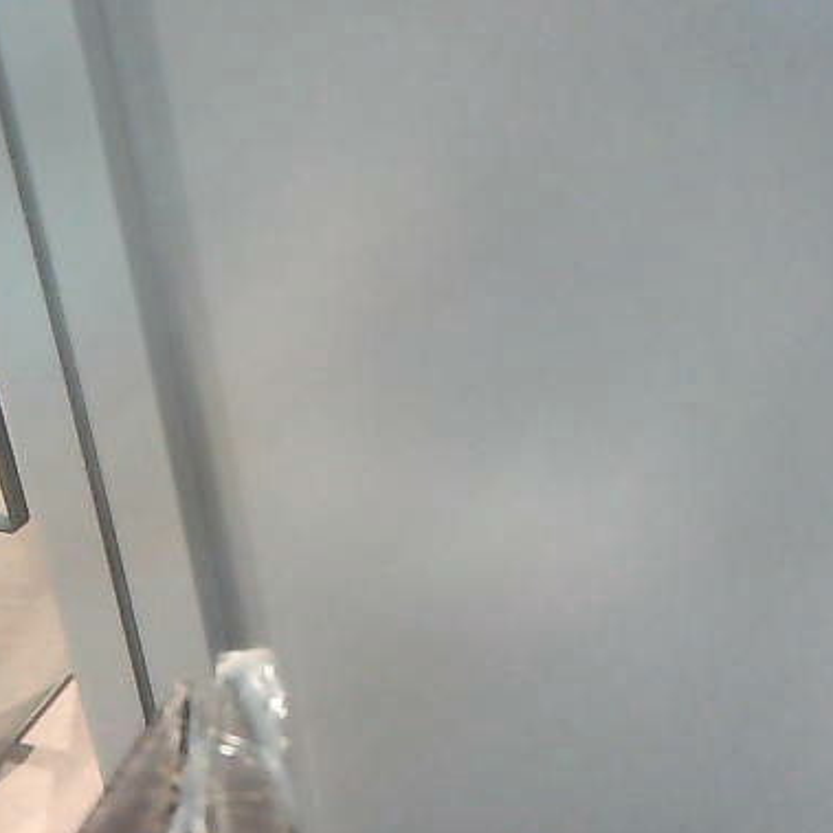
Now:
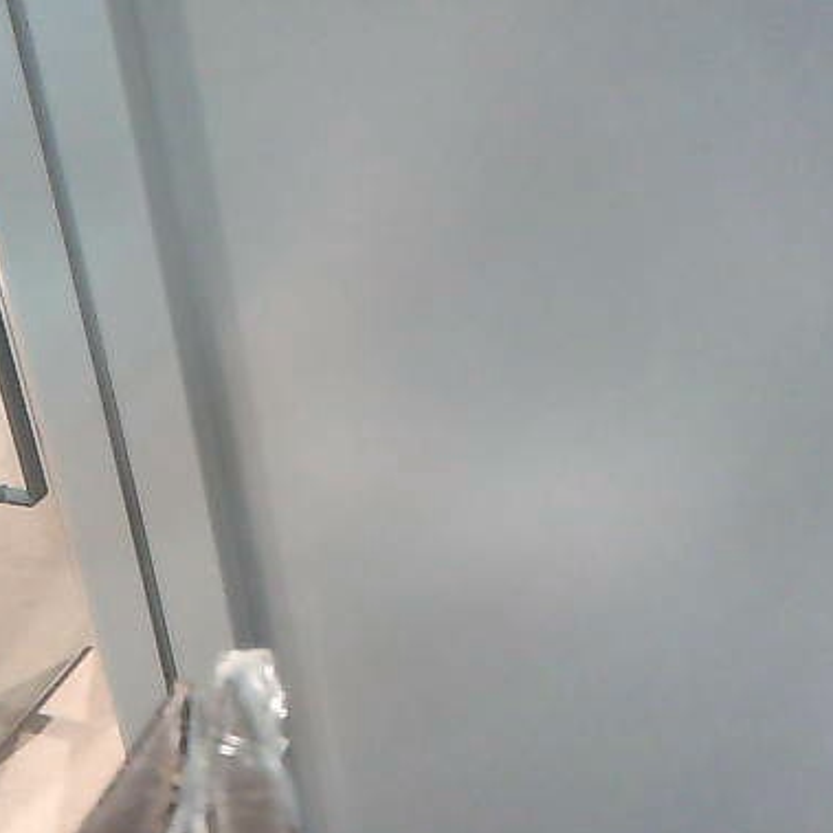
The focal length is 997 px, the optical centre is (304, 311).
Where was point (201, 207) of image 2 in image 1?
[174, 224]
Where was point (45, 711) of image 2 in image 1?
[27, 740]
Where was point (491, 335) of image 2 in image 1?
[468, 350]
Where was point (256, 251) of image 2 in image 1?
[230, 268]
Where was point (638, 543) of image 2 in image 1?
[620, 560]
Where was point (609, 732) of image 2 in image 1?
[594, 753]
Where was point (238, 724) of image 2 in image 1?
on the gripper
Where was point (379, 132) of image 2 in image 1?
[353, 147]
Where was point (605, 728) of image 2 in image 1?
[590, 749]
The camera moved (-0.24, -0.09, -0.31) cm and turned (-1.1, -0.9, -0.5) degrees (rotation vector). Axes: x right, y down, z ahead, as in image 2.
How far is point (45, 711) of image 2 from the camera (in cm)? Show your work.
Same point in image 1: (27, 740)
Lens distortion: small
Without the rotation = (27, 740) rotated by (1.1, 0.9, 0.5) degrees = (42, 713)
Parallax in x = 42 - 45 = -3 px, too small to triangulate
Depth by eye ≈ 171.7 cm
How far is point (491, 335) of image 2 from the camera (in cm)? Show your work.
Same point in image 1: (468, 350)
Lens distortion: small
Without the rotation = (468, 350) rotated by (1.1, 0.9, 0.5) degrees = (484, 332)
Parallax in x = 484 - 491 = -7 px, too small to triangulate
Depth by eye ≈ 24.8 cm
